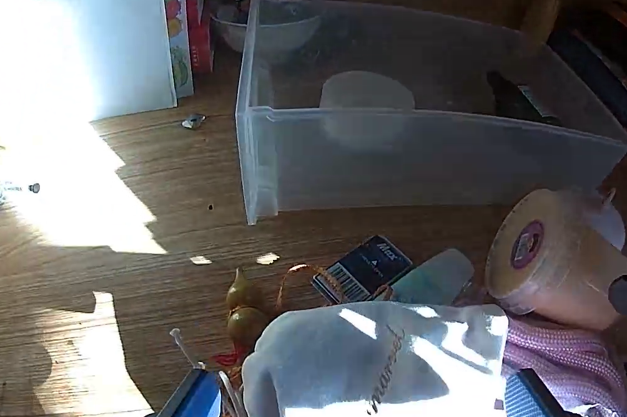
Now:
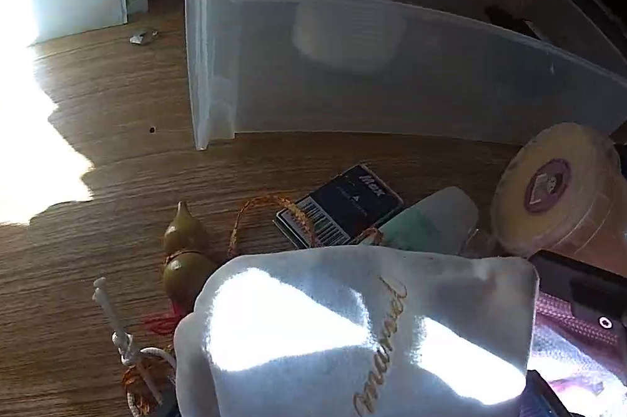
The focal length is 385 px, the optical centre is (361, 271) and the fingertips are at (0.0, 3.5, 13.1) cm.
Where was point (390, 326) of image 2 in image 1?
[391, 358]
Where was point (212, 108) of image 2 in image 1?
[259, 194]
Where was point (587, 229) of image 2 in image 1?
[555, 279]
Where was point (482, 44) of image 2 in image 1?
[479, 132]
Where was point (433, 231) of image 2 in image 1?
[434, 286]
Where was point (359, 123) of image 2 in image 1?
[377, 199]
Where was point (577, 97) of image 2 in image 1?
[565, 158]
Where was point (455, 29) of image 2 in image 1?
[456, 124]
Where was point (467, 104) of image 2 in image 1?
[467, 177]
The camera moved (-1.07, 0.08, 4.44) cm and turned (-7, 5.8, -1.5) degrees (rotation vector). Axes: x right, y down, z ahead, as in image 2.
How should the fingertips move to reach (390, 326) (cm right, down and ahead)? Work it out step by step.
In image 1: (391, 358)
Lens distortion: small
With the camera's turn undone = (391, 358) rotated by (7, -5.8, 1.5) degrees = (350, 310)
Disparity in x = 350 − 390 = -40 px
Pixels from centre = 350 − 361 = -11 px
Depth = (focal length × move right − pixels from centre × move ahead) / disparity = (385 × (-1.07) − (-11) × 4.44) / (-40) = (-411.95 − (-48.84)) / (-40) = -363.11 / (-40) = 9.1 cm
Right of the camera = (x − centre x) × depth / focal length = (390 − 361) × 9.1 / 385 = 0.7 cm
Down from the camera = (y − centre y) × depth / focal length = (326 − 271) × 9.1 / 385 = 1.3 cm
From the fingertips = (right, down, depth) − fingertips = (0.7, 1.3, 9.1) − (0.0, 3.5, 13.1) = (0.7, -2.2, -4.0) cm
Between the fingers? no
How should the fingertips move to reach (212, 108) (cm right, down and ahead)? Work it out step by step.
In image 1: (259, 194)
Lens distortion: too large to triangulate
Depth by eye ≈ 13.9 cm
Right of the camera ≈ -6.1 cm
Down from the camera ≈ -6.7 cm
From the fingertips = (right, down, depth) − fingertips = (-6.1, -6.7, 13.9) − (0.0, 3.5, 13.1) = (-6.1, -10.2, 0.8) cm
Between the fingers? no
